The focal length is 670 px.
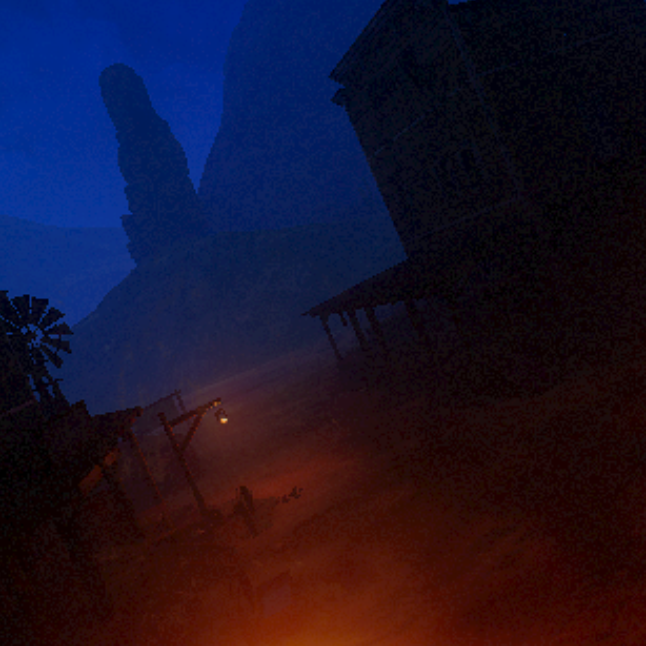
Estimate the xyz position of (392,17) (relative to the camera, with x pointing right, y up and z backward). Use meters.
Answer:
(2.41, 10.62, -22.30)

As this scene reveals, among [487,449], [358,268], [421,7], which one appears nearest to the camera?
[487,449]

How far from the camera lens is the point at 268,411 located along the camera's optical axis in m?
33.8

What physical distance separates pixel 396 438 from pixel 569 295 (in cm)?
692

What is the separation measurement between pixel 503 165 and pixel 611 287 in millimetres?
5333

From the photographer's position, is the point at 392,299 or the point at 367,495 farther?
the point at 392,299

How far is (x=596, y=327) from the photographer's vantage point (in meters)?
20.2

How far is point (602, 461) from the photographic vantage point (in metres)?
12.3

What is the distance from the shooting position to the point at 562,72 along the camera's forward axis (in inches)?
809

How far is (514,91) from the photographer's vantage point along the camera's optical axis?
20020 mm

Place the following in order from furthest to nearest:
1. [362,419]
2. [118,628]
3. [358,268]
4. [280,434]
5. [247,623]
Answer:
[358,268] > [280,434] > [362,419] > [118,628] > [247,623]

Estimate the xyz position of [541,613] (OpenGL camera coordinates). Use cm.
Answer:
(297, -385, -911)

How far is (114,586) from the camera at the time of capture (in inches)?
600

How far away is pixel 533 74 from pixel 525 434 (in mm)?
11803

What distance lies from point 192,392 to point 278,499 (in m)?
40.3

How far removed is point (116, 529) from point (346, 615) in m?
8.41

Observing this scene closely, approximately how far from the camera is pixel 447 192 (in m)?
24.1

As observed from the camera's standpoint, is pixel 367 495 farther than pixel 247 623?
Yes

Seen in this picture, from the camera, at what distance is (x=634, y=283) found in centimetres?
2084

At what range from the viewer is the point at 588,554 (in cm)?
980

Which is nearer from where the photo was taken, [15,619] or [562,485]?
[562,485]

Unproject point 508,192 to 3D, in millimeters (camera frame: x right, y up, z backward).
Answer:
(5943, 4194, -20598)

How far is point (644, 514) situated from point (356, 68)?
21.6 meters
